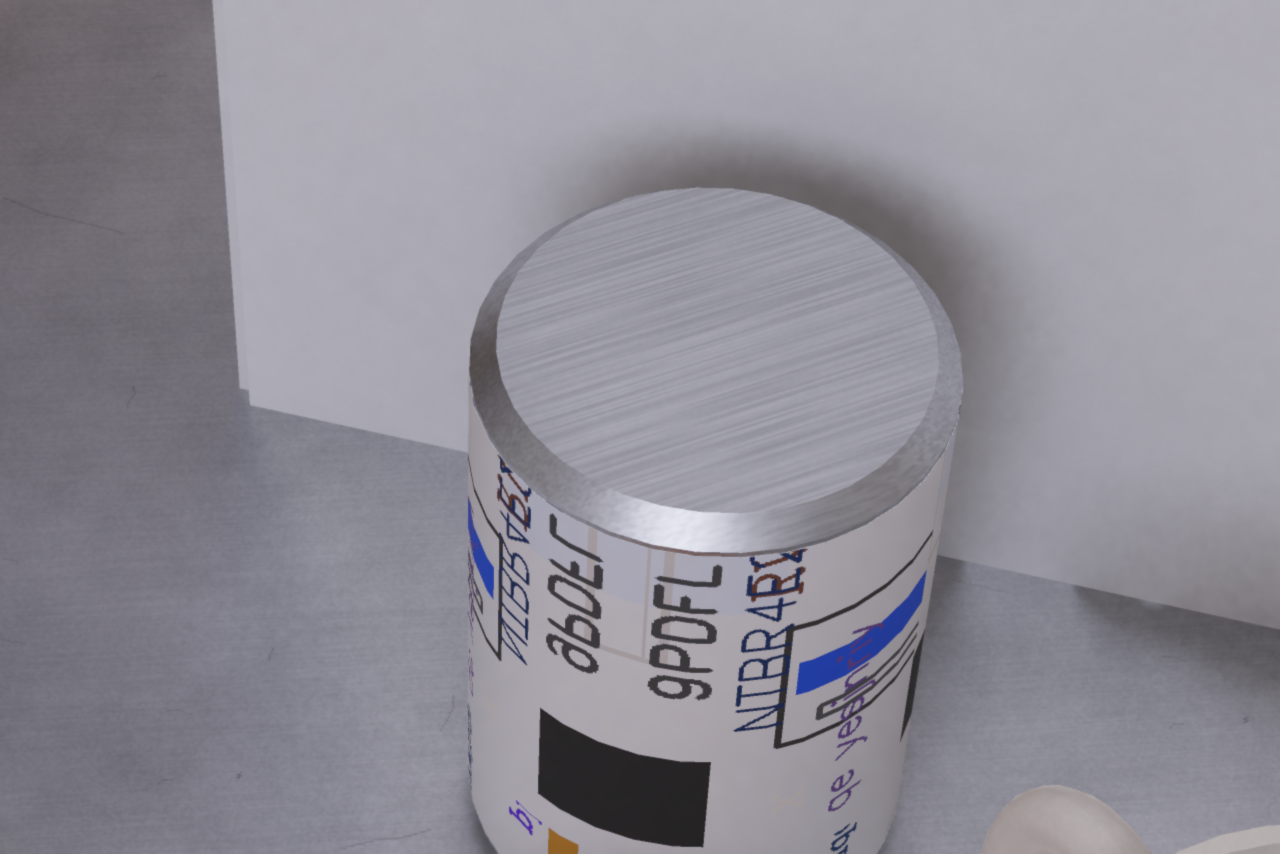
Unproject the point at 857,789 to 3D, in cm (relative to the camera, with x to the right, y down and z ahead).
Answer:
(3.5, 5.8, 56.5)

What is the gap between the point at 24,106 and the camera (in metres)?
0.711

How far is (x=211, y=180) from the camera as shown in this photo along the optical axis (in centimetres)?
69.9

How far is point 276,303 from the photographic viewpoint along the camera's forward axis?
63.7 cm

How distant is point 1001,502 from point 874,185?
0.077 meters

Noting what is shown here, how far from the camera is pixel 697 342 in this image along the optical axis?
1.722 ft

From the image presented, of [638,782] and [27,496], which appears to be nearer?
[638,782]

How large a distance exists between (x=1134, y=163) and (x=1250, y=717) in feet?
0.375

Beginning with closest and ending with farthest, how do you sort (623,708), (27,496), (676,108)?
(623,708)
(676,108)
(27,496)

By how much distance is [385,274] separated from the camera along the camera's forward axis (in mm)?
624

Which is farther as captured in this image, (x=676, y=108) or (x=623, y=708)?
(x=676, y=108)

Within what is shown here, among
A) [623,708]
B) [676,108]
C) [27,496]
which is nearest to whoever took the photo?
[623,708]

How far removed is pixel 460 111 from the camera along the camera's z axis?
0.590m

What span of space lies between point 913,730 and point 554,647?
0.105 m

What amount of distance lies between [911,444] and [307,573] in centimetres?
15.8

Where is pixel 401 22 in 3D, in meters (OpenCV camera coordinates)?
(-0.039, -0.066, 0.578)

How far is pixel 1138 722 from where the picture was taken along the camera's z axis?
0.619 m

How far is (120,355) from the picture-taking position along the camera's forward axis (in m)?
0.667

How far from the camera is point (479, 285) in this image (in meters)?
0.620

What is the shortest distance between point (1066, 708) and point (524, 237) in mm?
126

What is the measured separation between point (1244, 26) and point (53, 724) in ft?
0.772

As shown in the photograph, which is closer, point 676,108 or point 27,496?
point 676,108

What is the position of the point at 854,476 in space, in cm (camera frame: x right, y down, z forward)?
(3.1, 0.7, 50.8)
